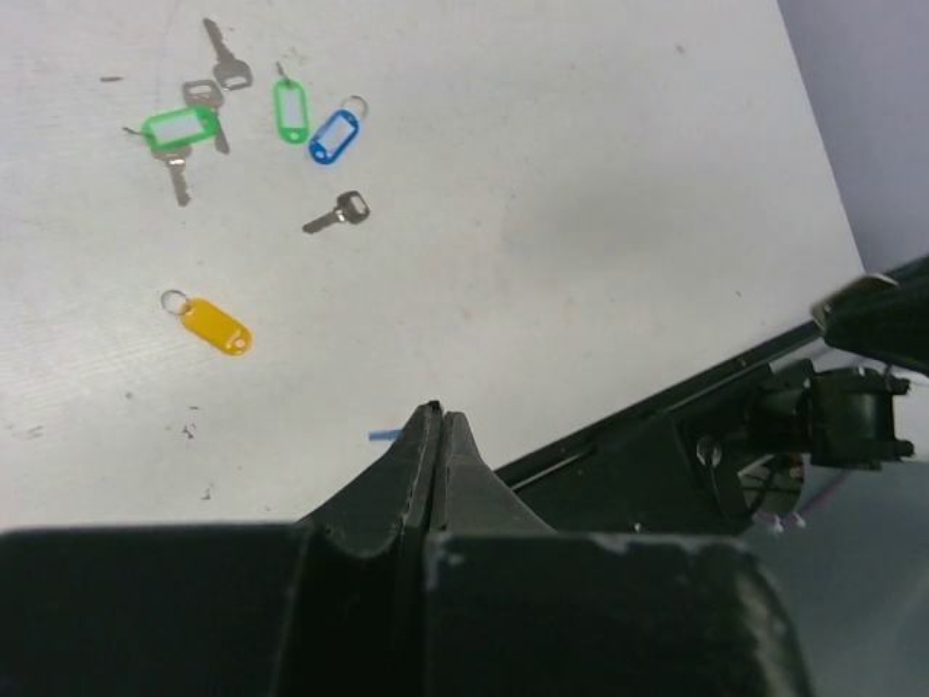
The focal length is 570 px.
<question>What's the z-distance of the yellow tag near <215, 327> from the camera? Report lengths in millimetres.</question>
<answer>About 380 mm.</answer>
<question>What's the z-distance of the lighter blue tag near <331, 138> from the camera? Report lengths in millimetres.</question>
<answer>About 426 mm.</answer>
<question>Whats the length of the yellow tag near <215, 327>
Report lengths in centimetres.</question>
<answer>About 6.3 cm.</answer>
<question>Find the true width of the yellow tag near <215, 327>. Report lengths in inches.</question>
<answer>About 0.9 in.</answer>
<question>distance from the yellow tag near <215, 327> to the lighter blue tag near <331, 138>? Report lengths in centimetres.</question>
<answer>About 16.5 cm.</answer>
